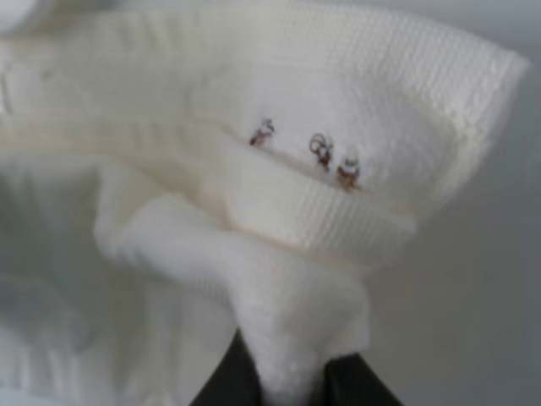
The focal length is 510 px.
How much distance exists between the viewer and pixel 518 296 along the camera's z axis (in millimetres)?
140

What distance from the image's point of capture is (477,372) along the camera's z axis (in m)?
0.150

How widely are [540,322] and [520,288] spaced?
0.037ft

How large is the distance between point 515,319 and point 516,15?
7.9 cm

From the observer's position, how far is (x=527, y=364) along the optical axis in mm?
145

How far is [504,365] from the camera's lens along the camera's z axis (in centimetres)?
14.7

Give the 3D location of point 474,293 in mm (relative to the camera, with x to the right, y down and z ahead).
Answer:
(58, 25, 144)

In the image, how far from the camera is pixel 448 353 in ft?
0.497

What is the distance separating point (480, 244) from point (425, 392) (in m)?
0.051

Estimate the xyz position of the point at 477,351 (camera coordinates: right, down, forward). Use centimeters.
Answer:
(6.0, 4.2, 14.9)

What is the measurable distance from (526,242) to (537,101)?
0.119ft

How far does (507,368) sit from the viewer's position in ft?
0.483

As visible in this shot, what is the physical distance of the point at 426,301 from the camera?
15.2cm

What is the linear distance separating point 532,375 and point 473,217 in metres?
0.049

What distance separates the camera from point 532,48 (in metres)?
0.124

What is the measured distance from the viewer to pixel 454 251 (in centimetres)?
14.4

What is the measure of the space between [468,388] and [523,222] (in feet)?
0.177

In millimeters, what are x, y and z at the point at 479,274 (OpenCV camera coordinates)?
(58, 19, 142)
